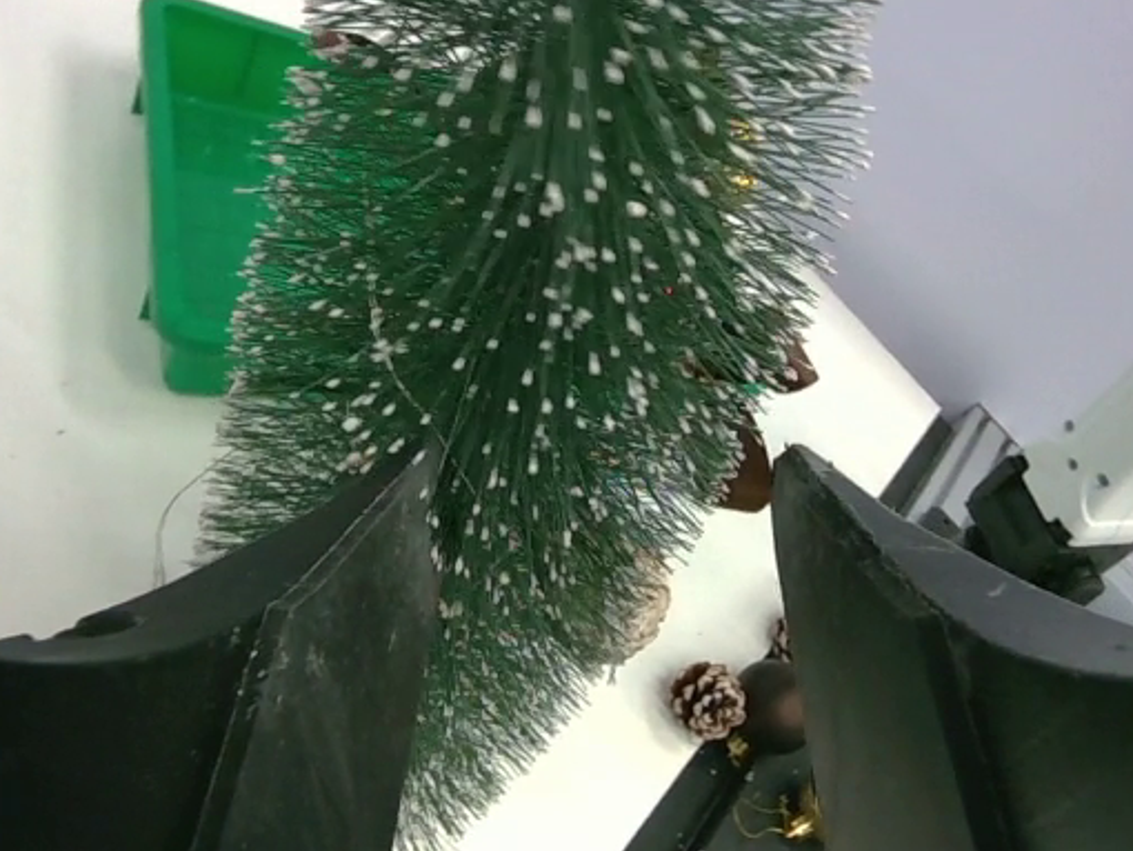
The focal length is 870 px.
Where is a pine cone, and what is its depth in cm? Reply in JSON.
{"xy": [705, 696], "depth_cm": 44.1}
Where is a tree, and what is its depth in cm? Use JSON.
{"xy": [572, 132], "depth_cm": 14.5}
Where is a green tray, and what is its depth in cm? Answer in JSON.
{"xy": [216, 63], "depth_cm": 51.3}
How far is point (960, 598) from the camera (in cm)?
8.0
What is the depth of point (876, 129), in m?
0.829
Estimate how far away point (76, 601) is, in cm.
33.1
